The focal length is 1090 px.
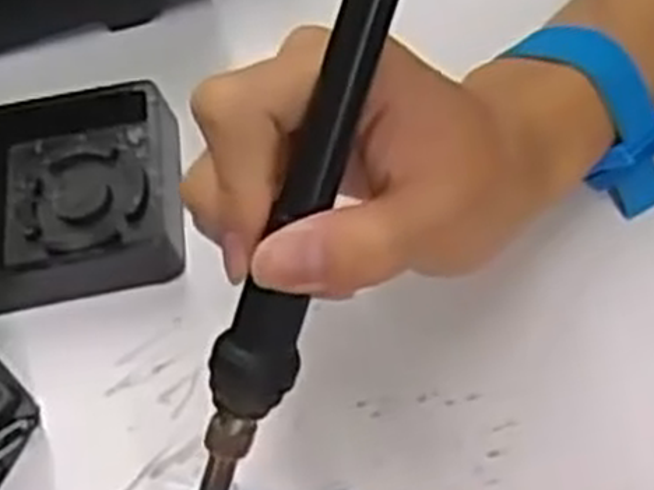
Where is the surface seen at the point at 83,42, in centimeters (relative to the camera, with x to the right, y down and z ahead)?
(-9.7, -8.2, 44.6)

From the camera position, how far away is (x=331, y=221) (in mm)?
272

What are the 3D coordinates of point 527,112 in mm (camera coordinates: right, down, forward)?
(62, -41, 334)

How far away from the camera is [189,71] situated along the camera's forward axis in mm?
459

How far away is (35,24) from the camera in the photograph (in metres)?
0.43

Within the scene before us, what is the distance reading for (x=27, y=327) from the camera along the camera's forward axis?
0.39 metres

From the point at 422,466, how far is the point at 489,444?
22 millimetres

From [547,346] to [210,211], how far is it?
131 millimetres

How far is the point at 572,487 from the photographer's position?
341 mm

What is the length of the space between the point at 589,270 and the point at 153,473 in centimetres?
15.6

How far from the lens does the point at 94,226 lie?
39.7 cm

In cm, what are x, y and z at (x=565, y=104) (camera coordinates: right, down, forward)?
(7.6, -4.5, 34.2)

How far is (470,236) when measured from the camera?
0.30 metres

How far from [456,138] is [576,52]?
0.08m

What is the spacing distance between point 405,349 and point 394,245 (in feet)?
0.32

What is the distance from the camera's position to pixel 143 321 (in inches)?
15.20

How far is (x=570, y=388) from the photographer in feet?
1.17
